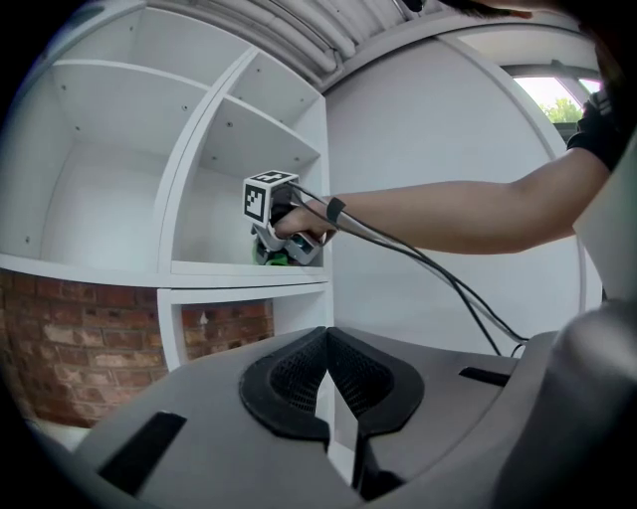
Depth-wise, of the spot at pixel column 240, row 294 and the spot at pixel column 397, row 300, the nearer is the spot at pixel column 240, row 294.
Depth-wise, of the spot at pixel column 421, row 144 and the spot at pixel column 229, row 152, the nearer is the spot at pixel column 229, row 152.
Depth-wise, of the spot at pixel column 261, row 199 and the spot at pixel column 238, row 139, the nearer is the spot at pixel column 261, row 199.
